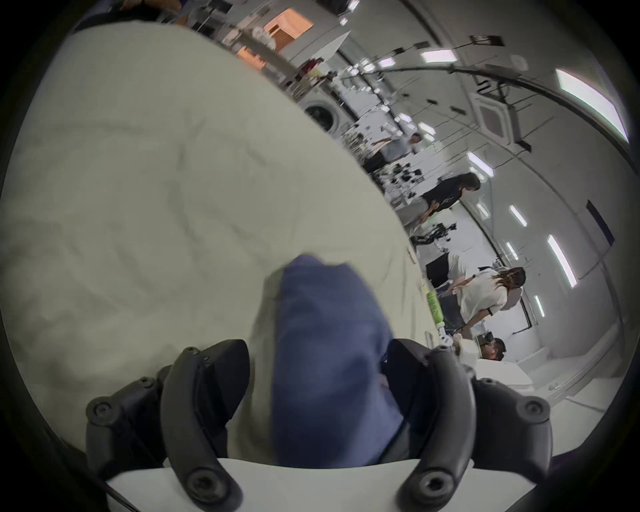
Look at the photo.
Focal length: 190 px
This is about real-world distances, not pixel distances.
From point (273, 308), how far is point (262, 105)?
48.7 cm
From point (239, 205), how far is point (204, 327)?
12.0 cm
From point (170, 180), how far is point (408, 190)?
560.6 cm
Depth reading at point (170, 180)?
11.8 cm
Looking at this photo, is point (262, 105) farther from the camera than point (276, 166)?
Yep
Estimate depth: point (239, 205).
17.3 cm
Which has the larger distance to the camera, point (408, 190) or point (273, 308)?
Point (408, 190)
Tell me the distance from the viewpoint to point (204, 327).
10.0 cm
